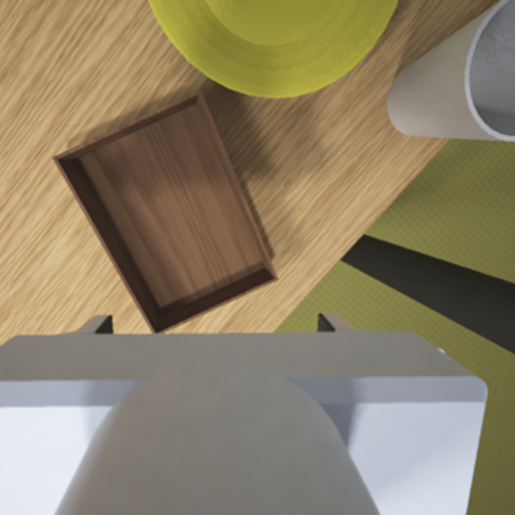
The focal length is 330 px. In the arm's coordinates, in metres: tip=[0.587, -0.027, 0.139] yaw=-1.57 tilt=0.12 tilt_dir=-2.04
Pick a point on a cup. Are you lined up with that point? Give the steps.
Cup: pixel (506, 74)
Where the gripper would land: (197, 253)
Offset right in the picture ≈ 0.233 m
Offset up in the picture ≈ 0.143 m
Picture right, in the arm's axes = (cos(yaw), sin(yaw)) = (cos(-1.57), sin(-1.57)) = (0.001, -1.000)
Picture up, in the arm's axes = (-sin(yaw), cos(yaw)) = (1.000, 0.001)
Move = offset right * picture right + offset up * picture up = 0.233 * (0.001, -1.000) + 0.143 * (1.000, 0.001) = (0.143, -0.233) m
Target = tip + move = (0.587, -0.027) + (0.143, -0.233) = (0.730, -0.260) m
Length of the move = sqrt(0.143^2 + (-0.233)^2) = 0.273 m
Lined up (within 0.02 m)? 0.273 >= 0.02, so no
